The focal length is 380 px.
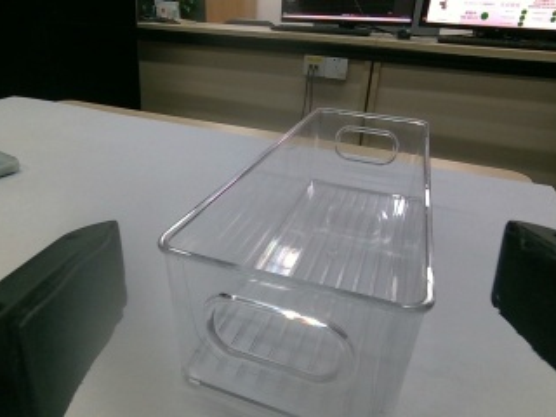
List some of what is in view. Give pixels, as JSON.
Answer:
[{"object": "clear plastic bin", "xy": [315, 226]}]

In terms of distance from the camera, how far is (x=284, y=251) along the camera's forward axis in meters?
0.269

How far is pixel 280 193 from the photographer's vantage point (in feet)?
0.926

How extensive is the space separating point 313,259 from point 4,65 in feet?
3.417

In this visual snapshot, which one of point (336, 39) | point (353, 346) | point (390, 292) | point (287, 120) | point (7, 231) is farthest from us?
point (287, 120)

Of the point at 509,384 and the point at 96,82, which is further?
the point at 96,82

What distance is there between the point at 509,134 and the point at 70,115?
4.665 ft

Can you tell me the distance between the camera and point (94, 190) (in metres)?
0.340

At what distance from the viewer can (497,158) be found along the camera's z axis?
4.685 ft

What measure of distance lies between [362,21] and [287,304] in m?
1.791

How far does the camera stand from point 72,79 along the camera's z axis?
1.127m

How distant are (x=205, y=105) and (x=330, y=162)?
4.625ft

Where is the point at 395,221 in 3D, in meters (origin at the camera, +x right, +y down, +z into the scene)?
(0.096, 0.011, 0.311)

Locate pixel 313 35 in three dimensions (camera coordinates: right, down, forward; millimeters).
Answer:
(133, -645, 1405)

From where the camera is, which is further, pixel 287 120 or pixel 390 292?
pixel 287 120

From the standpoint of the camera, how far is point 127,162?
1.309 feet

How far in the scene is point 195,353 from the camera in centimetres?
16.5

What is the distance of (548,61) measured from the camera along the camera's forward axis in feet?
3.665
